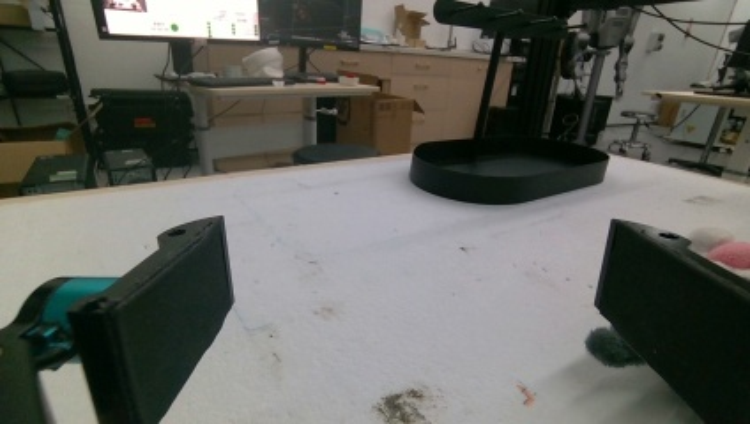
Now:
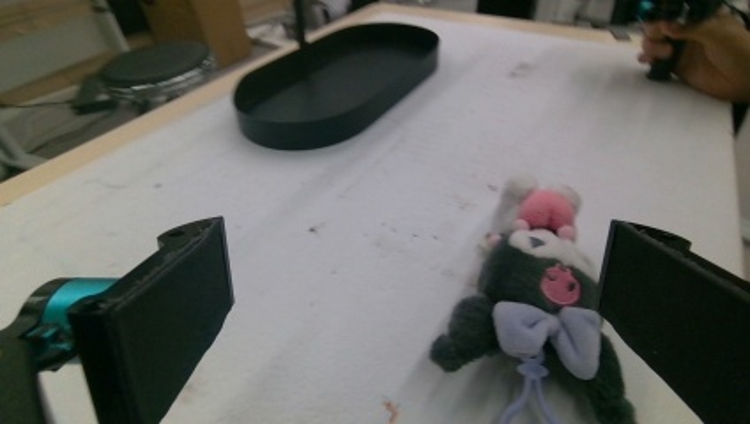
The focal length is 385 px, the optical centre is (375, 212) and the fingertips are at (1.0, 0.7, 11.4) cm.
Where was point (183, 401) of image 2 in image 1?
[323, 317]
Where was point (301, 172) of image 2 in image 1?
[458, 213]
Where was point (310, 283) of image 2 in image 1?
[454, 280]
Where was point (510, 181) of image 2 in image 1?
[697, 231]
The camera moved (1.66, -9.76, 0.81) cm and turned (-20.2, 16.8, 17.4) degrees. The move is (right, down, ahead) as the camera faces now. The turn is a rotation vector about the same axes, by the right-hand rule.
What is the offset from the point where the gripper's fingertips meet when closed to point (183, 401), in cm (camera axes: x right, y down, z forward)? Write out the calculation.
Same point in image 1: (323, 317)
Lens distortion: small
Corrected for the turn = (323, 317) rotated by (20.2, -16.8, -17.4) degrees = (221, 211)
Disparity in y = 211 − 401 = -190 px
Pixels from centre = 211 − 212 = -1 px
Depth = (focal length × move down − pixels from centre × move ahead) ÷ disparity = (385 × (-9.76) − (-1) × 0.81) ÷ (-190) = (-3757.6 − (-0.81)) ÷ (-190) = -3756.79 ÷ (-190) = 19.8 cm
Right of the camera ≈ -10.0 cm
Down from the camera ≈ 9.9 cm
From the fingertips = (right, down, depth) − fingertips = (-10.0, 9.9, 19.8) − (1.0, 0.7, 11.4) = (-11.0, 9.2, 8.4) cm
Between the fingers? no
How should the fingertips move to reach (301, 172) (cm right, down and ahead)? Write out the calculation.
Same point in image 1: (458, 213)
Lens distortion: small
Corrected for the turn = (458, 213) rotated by (20.2, -16.8, -17.4) degrees = (321, 65)
Disparity in y = 65 − 172 = -107 px
Pixels from centre = 65 − 212 = -147 px
Depth = (focal length × move down − pixels from centre × move ahead) ÷ disparity = (385 × (-9.76) − (-147) × 0.81) ÷ (-107) = (-3757.6 − (-119.07)) ÷ (-107) = -3638.53 ÷ (-107) = 34.0 cm
Right of the camera = (x − centre x) × depth ÷ focal length = (301 − 375) × 34.0 ÷ 385 = -6.5 cm
Down from the camera = (y − centre y) × depth ÷ focal length = (172 − 212) × 34.0 ÷ 385 = -3.5 cm
From the fingertips = (right, down, depth) − fingertips = (-6.5, -3.5, 34.0) − (1.0, 0.7, 11.4) = (-7.5, -4.2, 22.6) cm
Between the fingers? no
